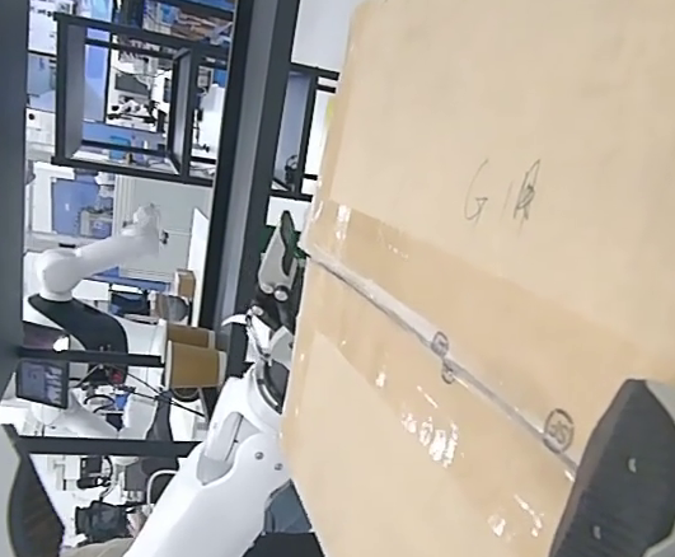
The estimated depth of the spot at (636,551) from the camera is 8cm.
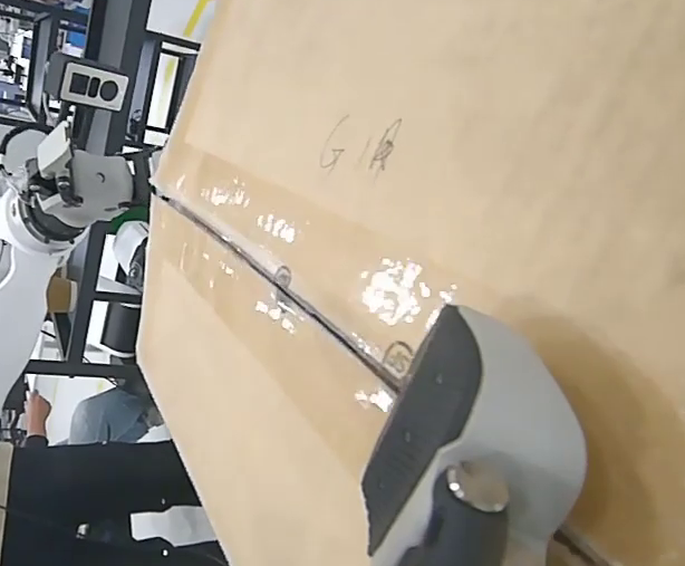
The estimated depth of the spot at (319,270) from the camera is 17cm.
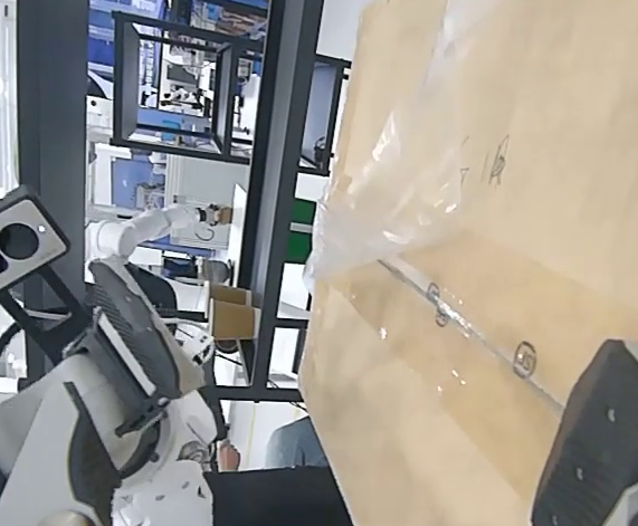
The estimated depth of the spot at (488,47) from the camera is 17cm.
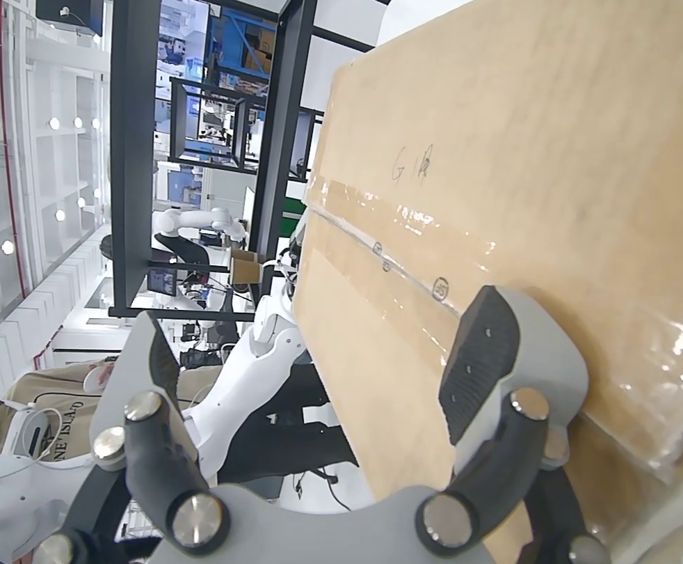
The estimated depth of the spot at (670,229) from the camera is 7cm.
